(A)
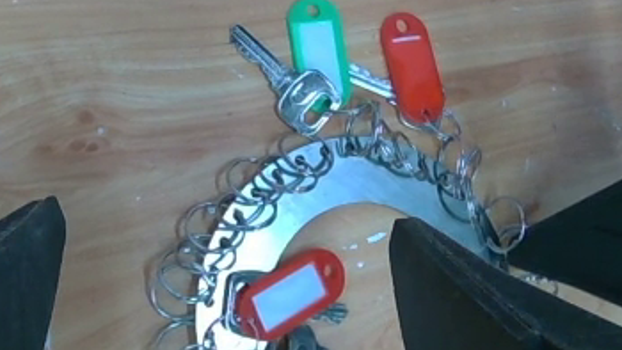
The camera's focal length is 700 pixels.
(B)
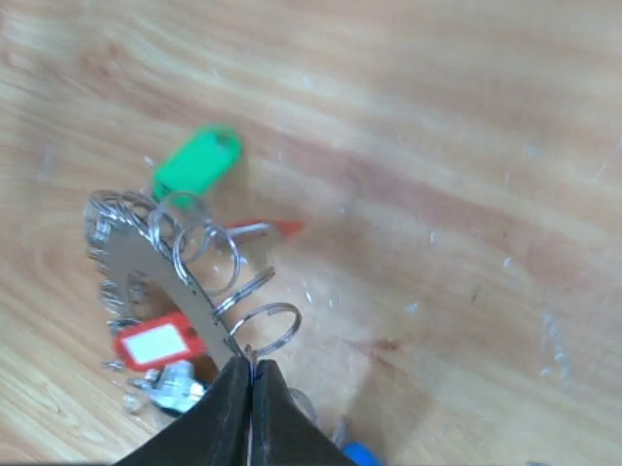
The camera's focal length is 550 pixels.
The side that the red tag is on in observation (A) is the right.
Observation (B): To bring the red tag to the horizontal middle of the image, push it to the right.
